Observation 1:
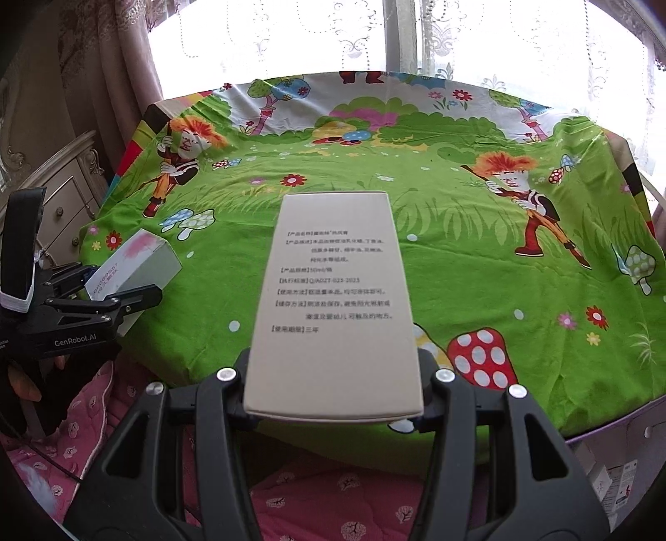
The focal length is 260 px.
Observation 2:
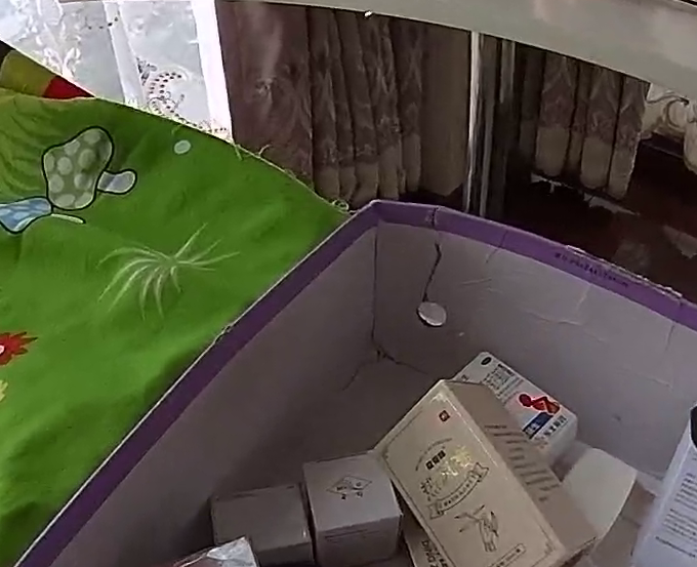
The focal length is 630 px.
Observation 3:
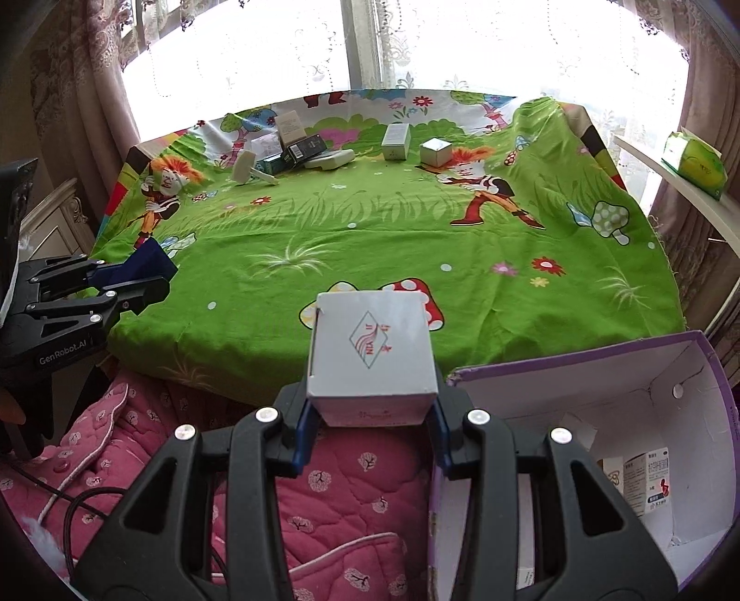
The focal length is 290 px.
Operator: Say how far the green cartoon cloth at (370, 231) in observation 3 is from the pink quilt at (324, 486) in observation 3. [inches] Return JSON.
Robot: {"estimate_in": 9.9}
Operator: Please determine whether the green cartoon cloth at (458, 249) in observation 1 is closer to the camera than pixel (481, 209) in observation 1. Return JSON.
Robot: {"estimate": true}
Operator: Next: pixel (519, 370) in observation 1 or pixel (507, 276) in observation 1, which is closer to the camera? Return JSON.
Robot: {"estimate": "pixel (519, 370) in observation 1"}
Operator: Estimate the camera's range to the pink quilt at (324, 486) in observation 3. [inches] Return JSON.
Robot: {"estimate_in": 6.7}
